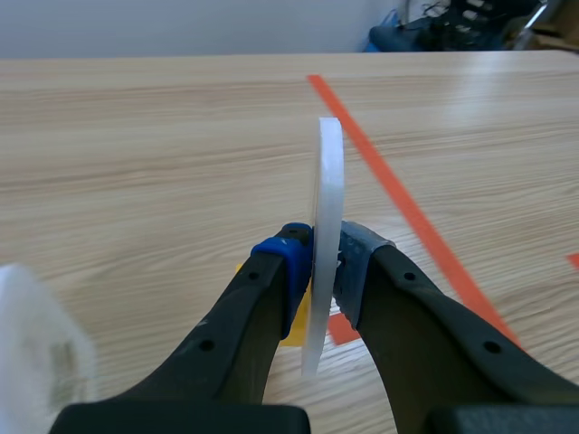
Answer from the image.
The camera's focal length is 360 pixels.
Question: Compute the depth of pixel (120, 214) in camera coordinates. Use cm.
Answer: approx. 25.9 cm

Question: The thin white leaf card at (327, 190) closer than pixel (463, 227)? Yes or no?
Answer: yes

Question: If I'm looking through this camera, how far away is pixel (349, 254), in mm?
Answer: approx. 138 mm

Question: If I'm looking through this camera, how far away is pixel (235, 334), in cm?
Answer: approx. 8.6 cm

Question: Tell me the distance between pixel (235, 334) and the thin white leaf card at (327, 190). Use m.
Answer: approx. 0.056 m

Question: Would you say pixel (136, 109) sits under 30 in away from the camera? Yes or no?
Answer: yes

